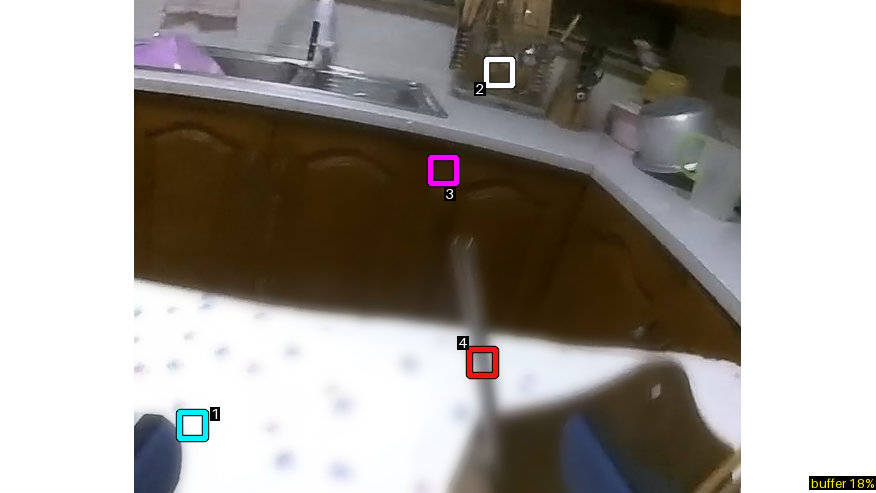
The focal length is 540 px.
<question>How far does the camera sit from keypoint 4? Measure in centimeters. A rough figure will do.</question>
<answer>20 cm from the camera.</answer>
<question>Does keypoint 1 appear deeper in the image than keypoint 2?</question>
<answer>nope</answer>
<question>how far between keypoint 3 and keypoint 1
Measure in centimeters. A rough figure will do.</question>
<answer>My estimate is 93 cm.</answer>
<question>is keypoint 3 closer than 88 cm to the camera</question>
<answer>nope</answer>
